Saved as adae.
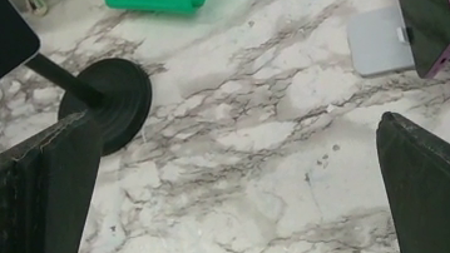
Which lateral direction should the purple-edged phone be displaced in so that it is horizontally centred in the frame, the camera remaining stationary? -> left
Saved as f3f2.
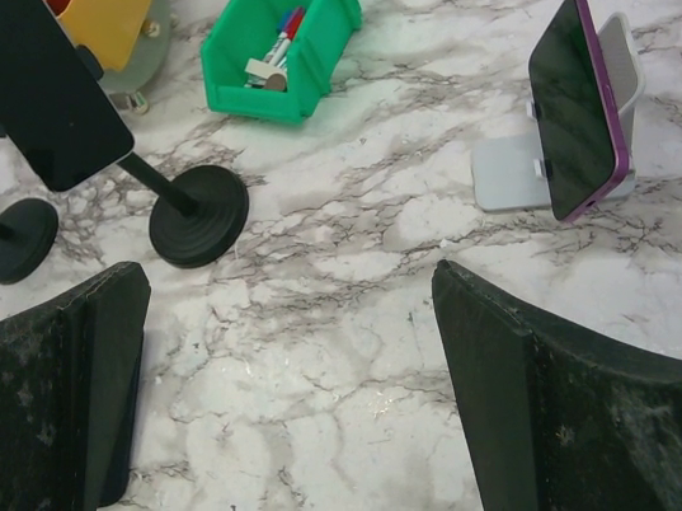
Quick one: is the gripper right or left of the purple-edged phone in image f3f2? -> left
